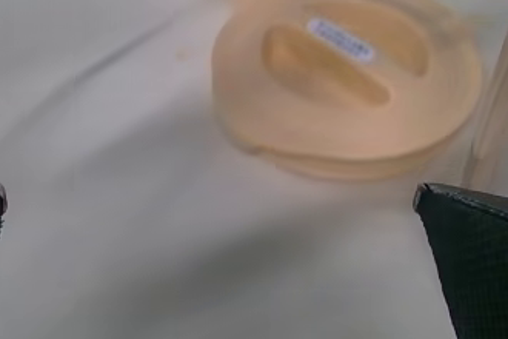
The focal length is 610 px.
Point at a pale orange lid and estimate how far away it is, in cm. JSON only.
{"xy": [345, 80], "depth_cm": 28.8}
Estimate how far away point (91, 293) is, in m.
0.249
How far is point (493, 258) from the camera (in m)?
0.078
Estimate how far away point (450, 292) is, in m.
0.090
